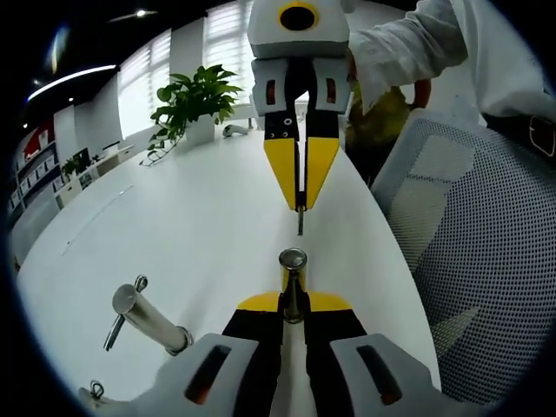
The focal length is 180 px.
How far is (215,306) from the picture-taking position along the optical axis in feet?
0.398

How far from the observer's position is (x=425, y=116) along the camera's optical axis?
183 mm

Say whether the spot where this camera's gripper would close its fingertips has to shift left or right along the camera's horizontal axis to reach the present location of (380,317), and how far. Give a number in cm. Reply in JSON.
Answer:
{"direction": "right", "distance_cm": 6.3}

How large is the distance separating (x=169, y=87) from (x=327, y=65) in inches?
30.05

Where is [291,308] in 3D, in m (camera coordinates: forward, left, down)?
(0.105, 0.000, 0.062)

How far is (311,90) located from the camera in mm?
123

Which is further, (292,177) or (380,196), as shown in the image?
(380,196)

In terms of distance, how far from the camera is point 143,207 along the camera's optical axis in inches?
10.05

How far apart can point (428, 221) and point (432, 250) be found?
0.035 m

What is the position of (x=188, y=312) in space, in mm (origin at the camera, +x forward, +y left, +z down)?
(113, 82, 81)

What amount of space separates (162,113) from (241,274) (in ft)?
2.317

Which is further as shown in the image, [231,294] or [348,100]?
[231,294]

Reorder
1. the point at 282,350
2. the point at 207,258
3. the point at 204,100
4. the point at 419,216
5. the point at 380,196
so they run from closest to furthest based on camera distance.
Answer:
the point at 282,350 → the point at 207,258 → the point at 419,216 → the point at 380,196 → the point at 204,100

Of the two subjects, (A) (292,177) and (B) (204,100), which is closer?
(A) (292,177)

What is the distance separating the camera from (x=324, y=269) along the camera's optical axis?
0.152 metres

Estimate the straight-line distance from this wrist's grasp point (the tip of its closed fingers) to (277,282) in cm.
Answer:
3.1

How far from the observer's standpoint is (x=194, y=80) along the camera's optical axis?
0.547 meters

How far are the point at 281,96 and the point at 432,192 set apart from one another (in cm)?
20.0

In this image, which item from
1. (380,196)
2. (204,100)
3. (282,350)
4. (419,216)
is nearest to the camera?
(282,350)

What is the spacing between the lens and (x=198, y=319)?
0.109 m

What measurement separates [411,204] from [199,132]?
29.45 inches

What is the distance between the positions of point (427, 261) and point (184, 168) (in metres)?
0.531

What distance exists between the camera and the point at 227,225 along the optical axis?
0.210 meters

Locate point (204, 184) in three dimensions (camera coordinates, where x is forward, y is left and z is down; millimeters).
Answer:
(315, 163, -50)

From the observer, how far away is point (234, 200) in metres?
0.259

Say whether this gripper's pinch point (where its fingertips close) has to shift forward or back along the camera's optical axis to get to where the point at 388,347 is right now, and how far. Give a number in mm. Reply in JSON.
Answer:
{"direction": "back", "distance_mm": 67}

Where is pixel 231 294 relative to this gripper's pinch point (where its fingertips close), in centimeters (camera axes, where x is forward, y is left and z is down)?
(1.6, 5.2, 0.8)
